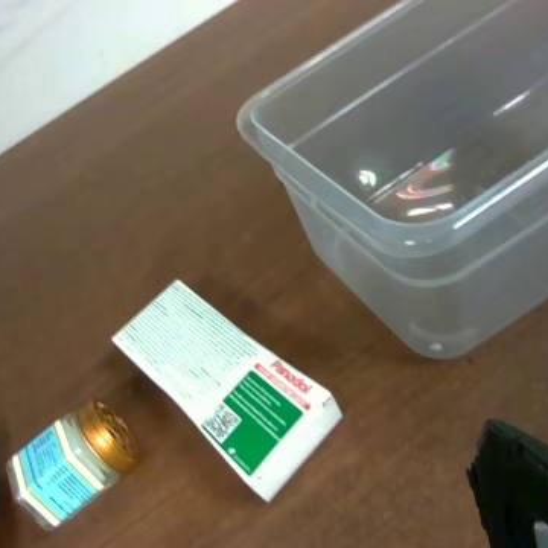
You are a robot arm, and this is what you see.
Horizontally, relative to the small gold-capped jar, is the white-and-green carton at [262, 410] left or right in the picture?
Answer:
right
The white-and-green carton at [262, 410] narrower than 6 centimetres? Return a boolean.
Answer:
true
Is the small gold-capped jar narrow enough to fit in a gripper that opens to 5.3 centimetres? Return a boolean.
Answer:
true
